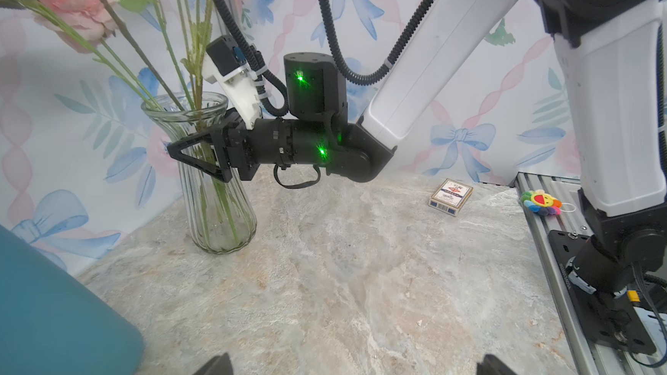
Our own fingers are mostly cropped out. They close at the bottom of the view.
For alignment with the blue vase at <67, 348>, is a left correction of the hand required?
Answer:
yes
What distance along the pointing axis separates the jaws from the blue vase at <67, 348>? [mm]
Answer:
The approach-axis offset between the TCP and the blue vase at <67, 348> is 101 mm.
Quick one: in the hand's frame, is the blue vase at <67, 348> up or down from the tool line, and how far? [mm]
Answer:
For the arm to point straight at the blue vase at <67, 348>, its up/down shift in the gripper frame is 112 mm down.
